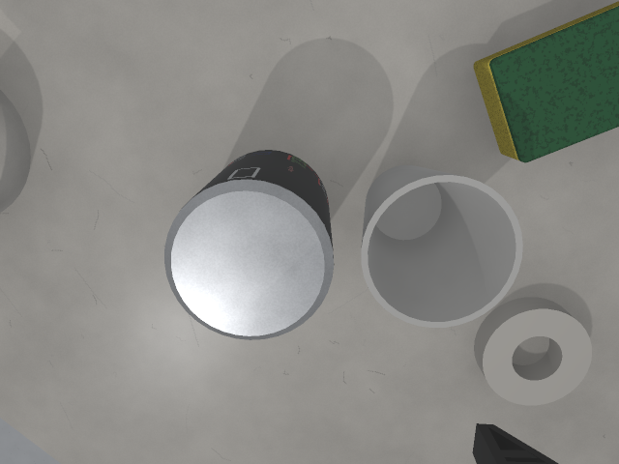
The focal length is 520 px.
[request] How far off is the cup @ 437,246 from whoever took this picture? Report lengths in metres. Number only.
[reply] 0.304
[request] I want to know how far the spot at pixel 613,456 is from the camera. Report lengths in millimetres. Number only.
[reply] 374
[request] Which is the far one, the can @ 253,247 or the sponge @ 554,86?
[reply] sponge
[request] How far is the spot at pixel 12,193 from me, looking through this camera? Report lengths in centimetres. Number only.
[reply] 31.5
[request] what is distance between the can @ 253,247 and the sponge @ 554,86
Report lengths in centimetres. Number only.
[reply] 18.0
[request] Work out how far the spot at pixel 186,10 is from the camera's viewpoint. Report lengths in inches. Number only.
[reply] 11.6
